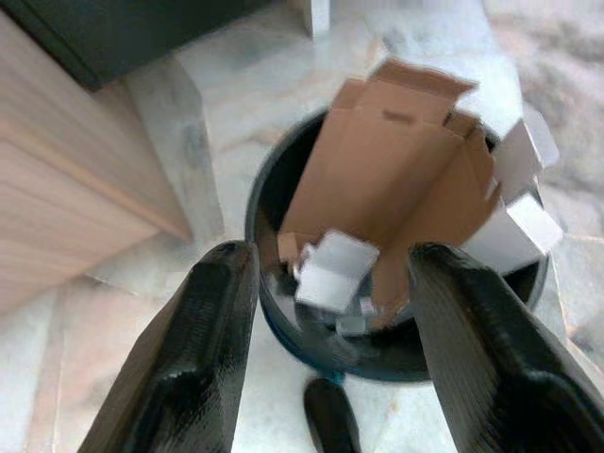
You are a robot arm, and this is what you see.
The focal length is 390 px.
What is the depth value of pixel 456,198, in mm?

384 mm

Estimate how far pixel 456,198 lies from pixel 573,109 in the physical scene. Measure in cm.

51.1 cm

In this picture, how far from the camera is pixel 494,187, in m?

0.330 m

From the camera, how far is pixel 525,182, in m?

0.329 m

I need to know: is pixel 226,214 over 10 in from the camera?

yes

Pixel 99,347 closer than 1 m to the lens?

yes

